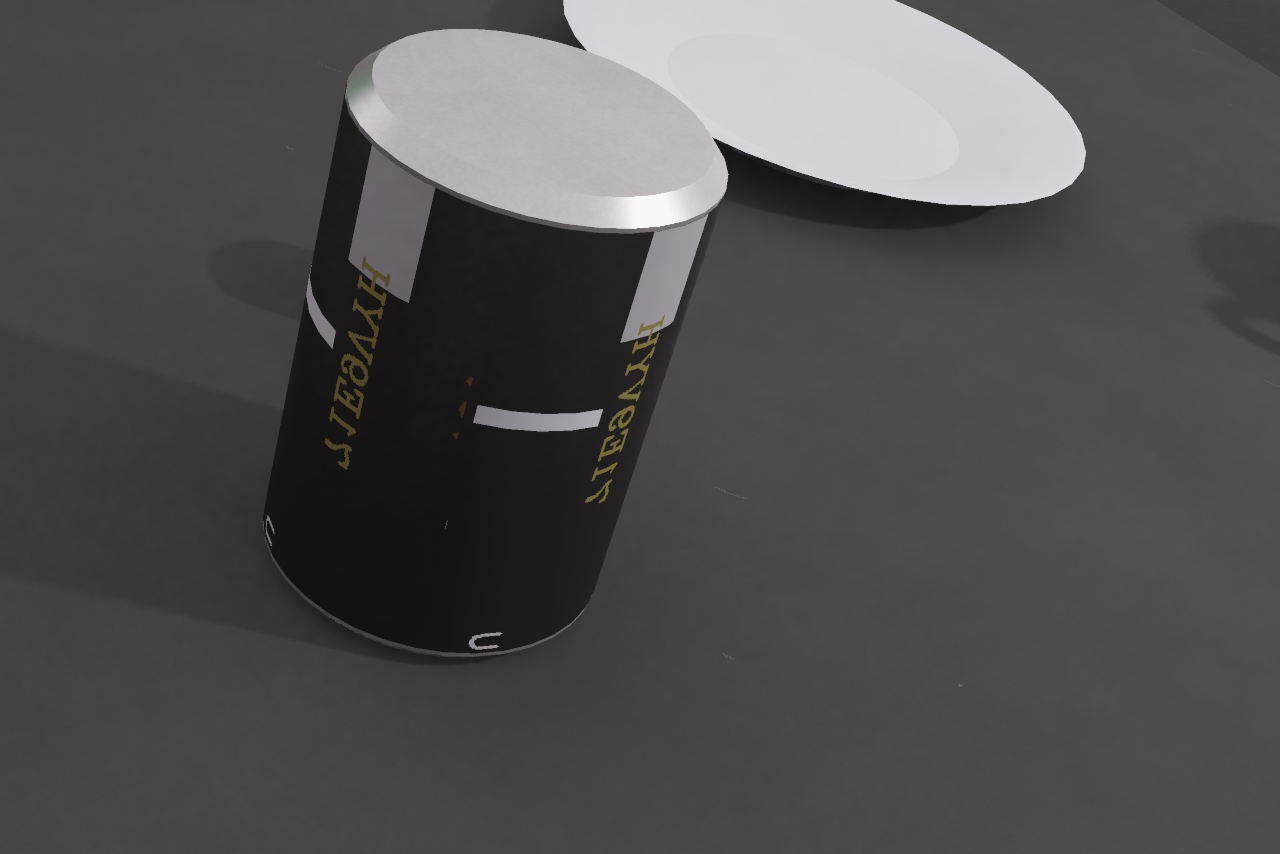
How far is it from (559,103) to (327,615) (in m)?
0.114

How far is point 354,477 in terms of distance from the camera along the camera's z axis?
1.153 feet

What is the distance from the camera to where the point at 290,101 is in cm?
56.3

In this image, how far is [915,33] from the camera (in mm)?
725

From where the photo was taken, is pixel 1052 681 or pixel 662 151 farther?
pixel 1052 681

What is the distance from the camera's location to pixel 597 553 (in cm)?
38.0

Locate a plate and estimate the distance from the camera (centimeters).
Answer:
(848,94), 68.2 centimeters

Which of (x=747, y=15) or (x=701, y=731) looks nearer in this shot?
(x=701, y=731)

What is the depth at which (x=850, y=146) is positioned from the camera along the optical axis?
2.106 feet

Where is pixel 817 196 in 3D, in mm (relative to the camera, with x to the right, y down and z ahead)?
(60, -77, 610)

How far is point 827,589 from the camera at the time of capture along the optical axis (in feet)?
1.412

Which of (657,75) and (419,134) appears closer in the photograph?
(419,134)

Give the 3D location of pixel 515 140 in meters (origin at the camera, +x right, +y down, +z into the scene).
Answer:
(-0.022, -0.052, 0.327)

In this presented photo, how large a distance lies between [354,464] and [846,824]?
122 mm

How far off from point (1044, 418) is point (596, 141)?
0.233 metres

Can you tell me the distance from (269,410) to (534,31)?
0.275 metres

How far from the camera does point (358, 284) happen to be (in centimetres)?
33.4

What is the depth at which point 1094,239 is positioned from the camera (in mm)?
643
